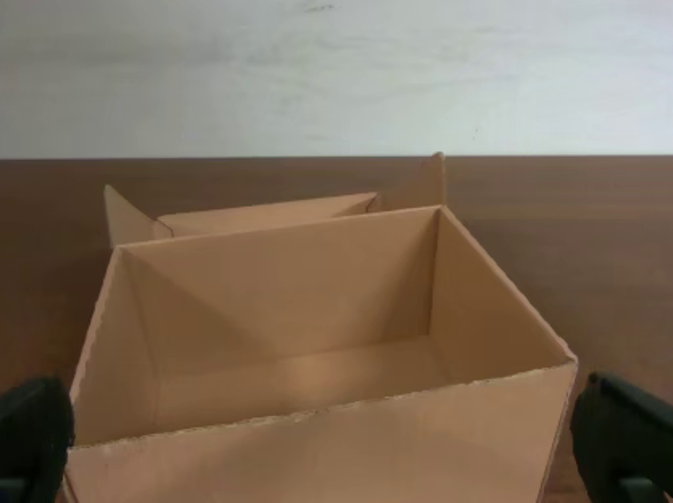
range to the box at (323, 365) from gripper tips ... 0.252 metres
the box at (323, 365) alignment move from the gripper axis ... 0.004 metres to the left, 0.164 metres down
